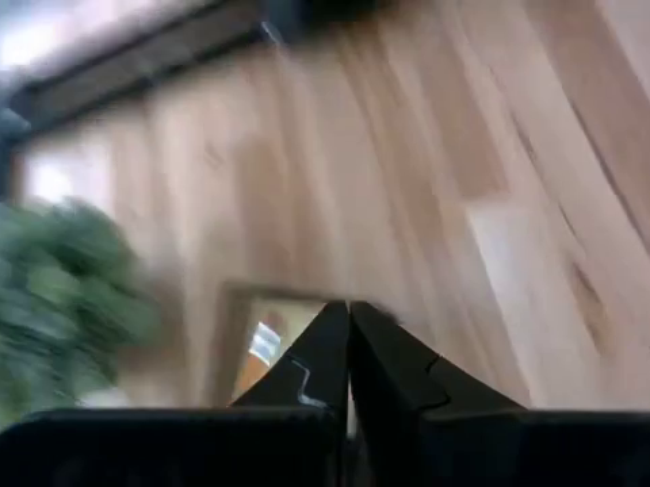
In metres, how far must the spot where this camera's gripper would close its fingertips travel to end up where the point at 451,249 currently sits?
0.192

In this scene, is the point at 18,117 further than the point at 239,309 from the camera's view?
Yes

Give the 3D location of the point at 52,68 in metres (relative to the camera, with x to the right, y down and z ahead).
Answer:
(-0.274, -0.176, 0.431)

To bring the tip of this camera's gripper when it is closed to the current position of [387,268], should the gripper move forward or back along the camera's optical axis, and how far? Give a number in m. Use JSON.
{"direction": "forward", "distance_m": 0.185}

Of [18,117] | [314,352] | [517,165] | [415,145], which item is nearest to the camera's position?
[314,352]

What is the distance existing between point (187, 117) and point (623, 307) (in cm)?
34.6

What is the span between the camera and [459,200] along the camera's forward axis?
0.292 m

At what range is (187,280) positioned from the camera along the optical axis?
0.337 meters

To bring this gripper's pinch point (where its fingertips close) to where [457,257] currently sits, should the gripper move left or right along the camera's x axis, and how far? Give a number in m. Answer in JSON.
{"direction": "right", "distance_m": 0.077}

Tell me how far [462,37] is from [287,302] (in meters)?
0.229

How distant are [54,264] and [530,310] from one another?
0.890ft

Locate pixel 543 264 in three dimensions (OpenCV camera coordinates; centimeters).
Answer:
(13.3, 1.3, 26.8)

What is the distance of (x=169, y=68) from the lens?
0.392 metres

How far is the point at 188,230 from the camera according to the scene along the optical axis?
0.347 metres

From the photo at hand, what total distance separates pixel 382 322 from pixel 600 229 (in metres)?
0.232

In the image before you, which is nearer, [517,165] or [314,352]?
[314,352]

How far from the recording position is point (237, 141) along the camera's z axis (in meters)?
0.354

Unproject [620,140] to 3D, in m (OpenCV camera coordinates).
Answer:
(0.182, -0.064, 0.272)

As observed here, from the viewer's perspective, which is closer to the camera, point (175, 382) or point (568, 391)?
point (568, 391)

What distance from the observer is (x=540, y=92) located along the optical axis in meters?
0.294

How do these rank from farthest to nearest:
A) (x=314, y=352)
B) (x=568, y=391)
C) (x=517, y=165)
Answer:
(x=517, y=165)
(x=568, y=391)
(x=314, y=352)

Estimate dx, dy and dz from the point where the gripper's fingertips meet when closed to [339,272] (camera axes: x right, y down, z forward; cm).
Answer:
(0.2, 0.0, 19.4)

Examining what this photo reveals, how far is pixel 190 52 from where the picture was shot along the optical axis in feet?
1.259

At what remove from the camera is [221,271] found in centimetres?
33.0

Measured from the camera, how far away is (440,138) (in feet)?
1.004

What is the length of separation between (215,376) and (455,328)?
0.169 metres

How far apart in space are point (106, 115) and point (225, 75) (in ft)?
0.409
